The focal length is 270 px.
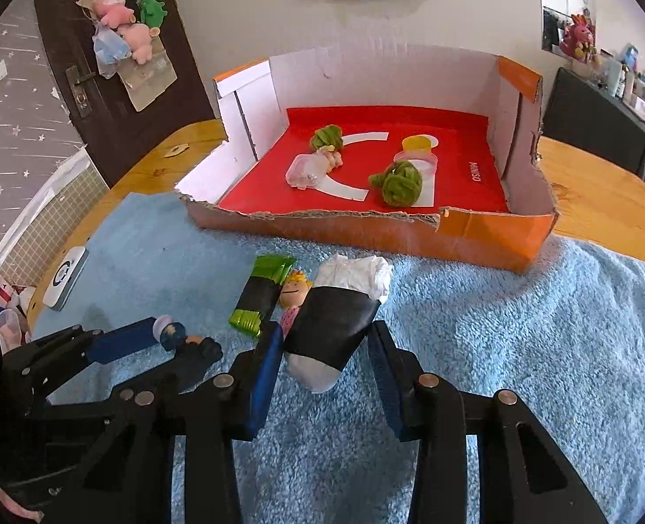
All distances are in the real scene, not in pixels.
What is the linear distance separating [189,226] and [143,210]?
109 mm

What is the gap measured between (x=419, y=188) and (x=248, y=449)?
0.657 feet

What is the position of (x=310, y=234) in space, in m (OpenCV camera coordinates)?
(-0.008, -0.017, 0.172)

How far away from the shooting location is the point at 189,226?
0.778 ft

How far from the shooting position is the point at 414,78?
0.23 metres

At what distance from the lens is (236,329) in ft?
0.52

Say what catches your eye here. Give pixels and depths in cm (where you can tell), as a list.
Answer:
- orange cardboard box (370, 237): 15.3 cm
- clear plastic tub (305, 171)
- blue towel (523, 331): 12.0 cm
- yellow lid (417, 144): 24.2 cm

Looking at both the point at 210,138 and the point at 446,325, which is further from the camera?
the point at 210,138

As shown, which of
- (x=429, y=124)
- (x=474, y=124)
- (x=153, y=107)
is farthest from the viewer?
(x=153, y=107)

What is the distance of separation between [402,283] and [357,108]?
0.768 ft

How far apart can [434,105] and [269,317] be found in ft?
0.91

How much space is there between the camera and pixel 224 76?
20.8 centimetres

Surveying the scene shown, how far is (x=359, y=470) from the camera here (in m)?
0.10

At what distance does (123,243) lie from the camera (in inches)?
9.90

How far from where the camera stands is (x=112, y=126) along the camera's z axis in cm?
80.5

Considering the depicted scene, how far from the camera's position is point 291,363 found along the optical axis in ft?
0.35

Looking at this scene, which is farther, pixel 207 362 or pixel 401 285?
pixel 401 285

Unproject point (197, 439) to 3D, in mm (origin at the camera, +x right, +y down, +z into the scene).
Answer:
(-31, 44, 51)
